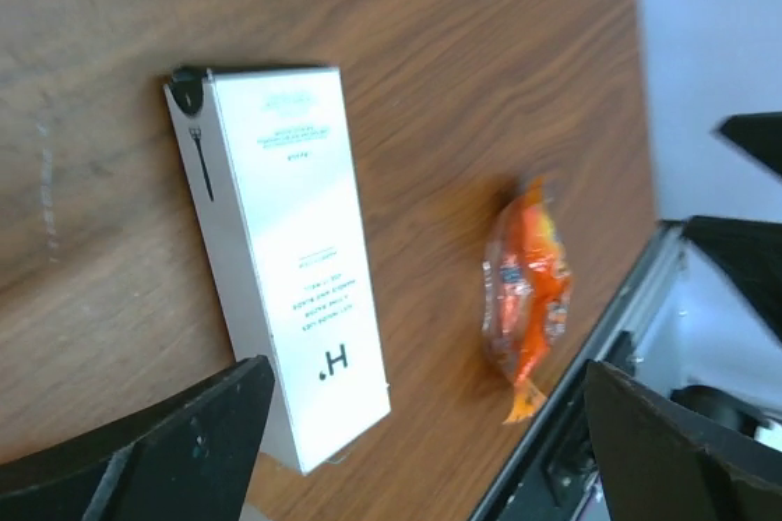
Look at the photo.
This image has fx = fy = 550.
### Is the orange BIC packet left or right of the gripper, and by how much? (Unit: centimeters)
5.7 cm right

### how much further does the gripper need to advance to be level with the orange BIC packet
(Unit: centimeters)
around 17.4 cm

